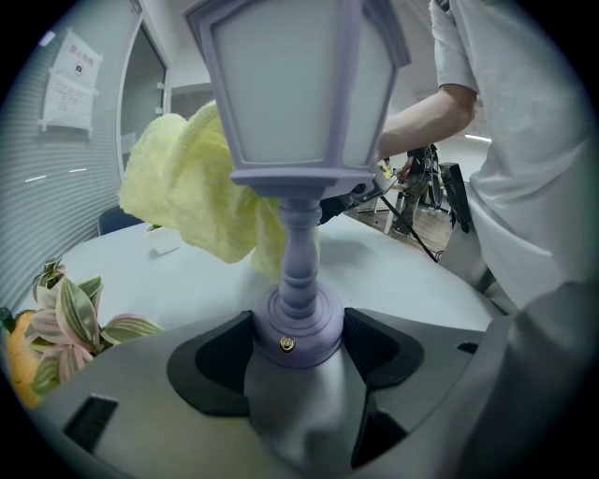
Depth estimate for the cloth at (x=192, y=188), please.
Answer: Around 7.0 cm.
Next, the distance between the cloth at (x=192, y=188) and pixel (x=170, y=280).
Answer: Somewhere around 14.2 cm.
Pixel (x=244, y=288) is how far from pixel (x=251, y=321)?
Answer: approx 4.8 cm
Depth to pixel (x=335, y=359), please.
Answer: About 8.0 cm from the camera.
